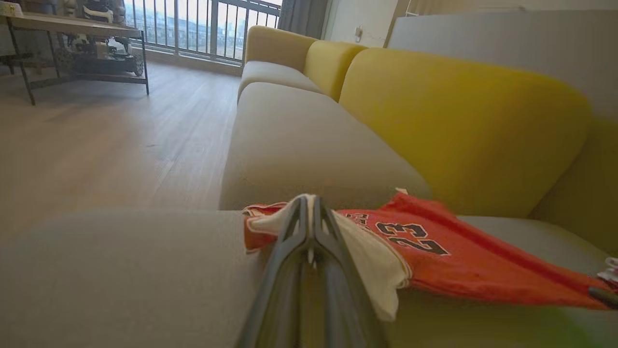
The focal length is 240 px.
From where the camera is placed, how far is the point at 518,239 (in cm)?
44.7

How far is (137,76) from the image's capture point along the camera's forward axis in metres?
2.194

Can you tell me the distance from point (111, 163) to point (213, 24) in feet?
9.903

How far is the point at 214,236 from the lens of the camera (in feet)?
0.998

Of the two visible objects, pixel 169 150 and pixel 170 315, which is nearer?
pixel 170 315

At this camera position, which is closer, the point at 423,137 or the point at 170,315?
the point at 170,315

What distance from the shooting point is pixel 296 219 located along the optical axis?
0.308 ft

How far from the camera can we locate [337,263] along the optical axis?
0.074 metres

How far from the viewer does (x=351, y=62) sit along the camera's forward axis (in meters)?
1.553

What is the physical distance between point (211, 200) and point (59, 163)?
66.5cm

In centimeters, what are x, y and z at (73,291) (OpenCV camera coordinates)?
(-22.0, 10.0, 20.9)

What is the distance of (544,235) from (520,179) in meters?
0.177

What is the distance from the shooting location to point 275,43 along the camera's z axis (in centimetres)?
242.8

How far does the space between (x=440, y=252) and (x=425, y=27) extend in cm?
143.5

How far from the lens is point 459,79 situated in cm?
70.0

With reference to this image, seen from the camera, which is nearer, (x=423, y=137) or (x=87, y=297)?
(x=87, y=297)

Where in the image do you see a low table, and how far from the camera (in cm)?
(73,44), 197.2 cm

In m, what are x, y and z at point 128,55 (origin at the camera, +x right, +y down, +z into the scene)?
(-1.695, -1.209, 2.137)
